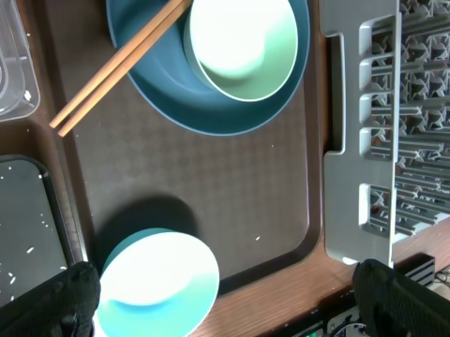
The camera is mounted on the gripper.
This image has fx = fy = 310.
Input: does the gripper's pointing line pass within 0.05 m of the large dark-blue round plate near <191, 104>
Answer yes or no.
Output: Yes
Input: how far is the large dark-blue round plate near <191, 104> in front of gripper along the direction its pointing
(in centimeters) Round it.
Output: 24 cm
